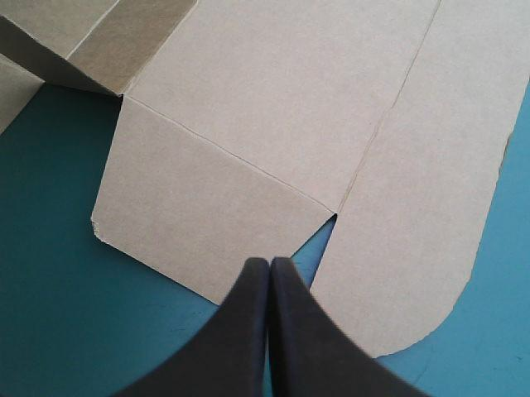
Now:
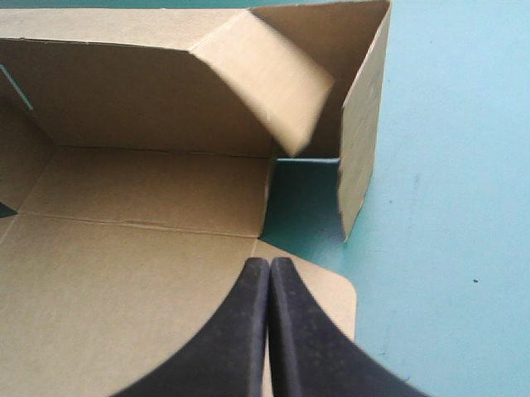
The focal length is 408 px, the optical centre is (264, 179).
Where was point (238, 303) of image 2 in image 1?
on the gripper
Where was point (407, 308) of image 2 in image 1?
[434, 200]
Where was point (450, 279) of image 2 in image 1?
[489, 186]
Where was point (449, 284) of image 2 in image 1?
[485, 191]
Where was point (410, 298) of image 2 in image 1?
[440, 193]
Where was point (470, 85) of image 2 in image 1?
out of view
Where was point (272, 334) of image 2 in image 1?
on the gripper
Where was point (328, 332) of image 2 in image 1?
on the gripper
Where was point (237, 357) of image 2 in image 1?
on the gripper
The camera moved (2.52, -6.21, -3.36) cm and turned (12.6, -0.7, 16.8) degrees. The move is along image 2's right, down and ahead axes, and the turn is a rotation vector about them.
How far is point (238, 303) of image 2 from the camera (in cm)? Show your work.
Match in image 1: it moves with the camera, so can't triangulate
Depth by eye ~ 9.1 cm
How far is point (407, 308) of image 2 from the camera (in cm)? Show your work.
Match in image 1: (434, 200)
Lens distortion: small
With the camera's turn undone = (434, 200) rotated by (-12.6, 0.7, -16.8) degrees = (456, 238)
Shift in y = 238 - 308 = -70 px
Pixels from centre = 238 - 179 = 59 px
Depth = (focal length * move down - pixels from centre * move ahead) / shift = (408 * (-6.21) - 59 * (-3.36)) / (-70) = (-2533.68 - (-198.24)) / (-70) = -2335.44 / (-70) = 33.4 cm
